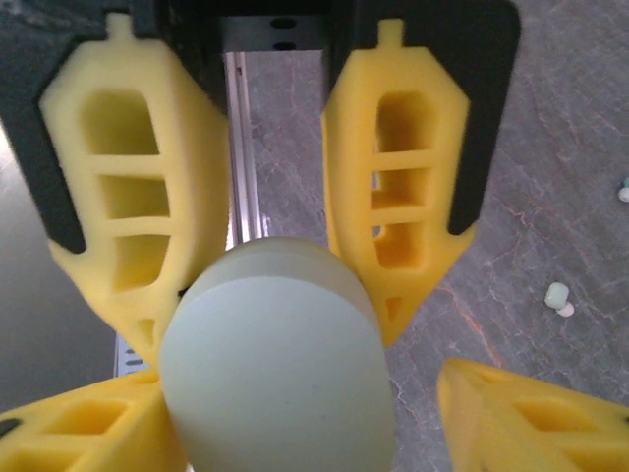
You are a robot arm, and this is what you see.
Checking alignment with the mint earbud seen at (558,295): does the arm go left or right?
right
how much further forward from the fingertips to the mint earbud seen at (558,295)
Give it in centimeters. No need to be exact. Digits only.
19
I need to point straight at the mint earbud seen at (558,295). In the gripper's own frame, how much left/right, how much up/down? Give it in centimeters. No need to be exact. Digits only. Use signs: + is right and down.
(19, 11)
